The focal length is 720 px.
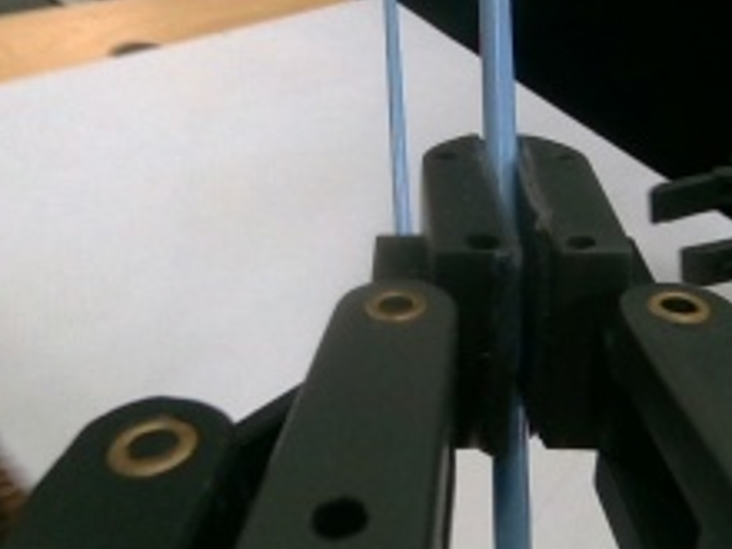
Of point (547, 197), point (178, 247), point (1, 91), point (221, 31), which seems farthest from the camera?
point (221, 31)

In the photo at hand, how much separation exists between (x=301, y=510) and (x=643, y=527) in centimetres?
4.1

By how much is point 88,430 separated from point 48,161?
1.258ft

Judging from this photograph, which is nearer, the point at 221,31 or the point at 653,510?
the point at 653,510

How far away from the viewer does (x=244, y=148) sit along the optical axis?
1.528ft

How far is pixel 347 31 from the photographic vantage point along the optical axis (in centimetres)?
61.4

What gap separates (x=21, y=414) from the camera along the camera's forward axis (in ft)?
1.007

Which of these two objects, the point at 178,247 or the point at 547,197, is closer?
the point at 547,197

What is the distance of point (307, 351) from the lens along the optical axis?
1.200 feet

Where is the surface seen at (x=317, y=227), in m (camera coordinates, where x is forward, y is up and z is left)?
(0.430, 0.027, 0.027)

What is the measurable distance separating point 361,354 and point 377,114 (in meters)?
0.478

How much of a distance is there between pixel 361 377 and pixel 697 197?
39.9 centimetres

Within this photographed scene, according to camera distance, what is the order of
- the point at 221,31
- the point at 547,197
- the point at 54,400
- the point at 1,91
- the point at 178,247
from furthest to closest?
the point at 221,31
the point at 1,91
the point at 178,247
the point at 54,400
the point at 547,197

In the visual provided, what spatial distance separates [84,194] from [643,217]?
376 millimetres

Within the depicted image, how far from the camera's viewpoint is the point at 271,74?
1.752ft

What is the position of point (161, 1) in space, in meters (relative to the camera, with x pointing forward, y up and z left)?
(0.612, 0.225, 0.166)

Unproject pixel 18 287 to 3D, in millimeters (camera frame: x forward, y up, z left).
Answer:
(351, -6, 158)

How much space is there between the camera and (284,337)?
0.367 m

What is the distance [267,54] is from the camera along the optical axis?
55.3cm

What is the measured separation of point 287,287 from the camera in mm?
392

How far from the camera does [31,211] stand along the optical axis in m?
0.385
